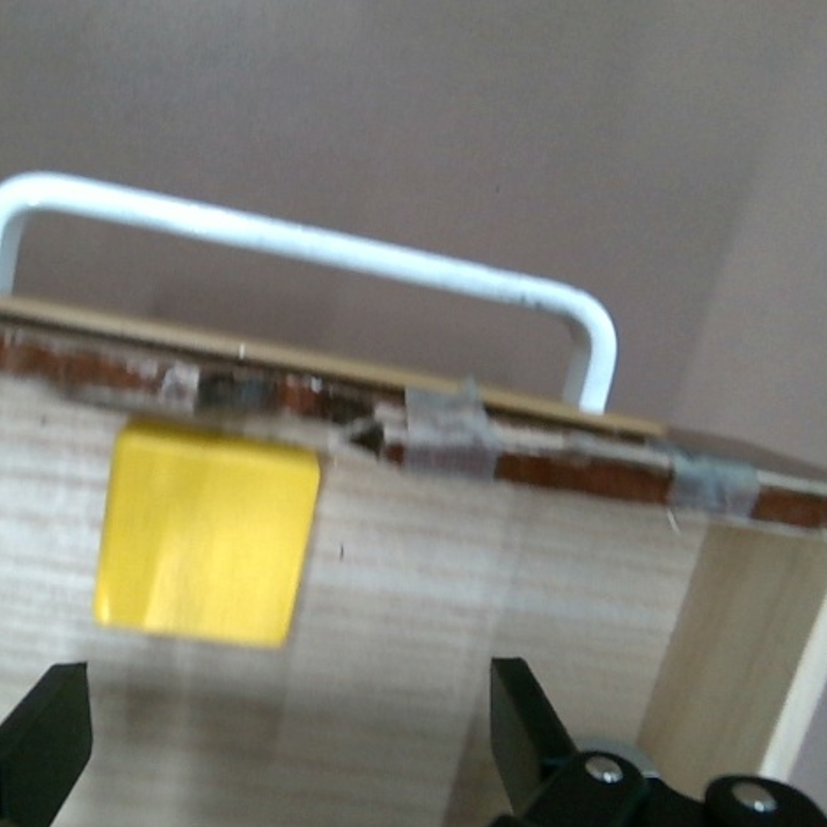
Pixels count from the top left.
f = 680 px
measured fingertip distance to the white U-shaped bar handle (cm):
12.9
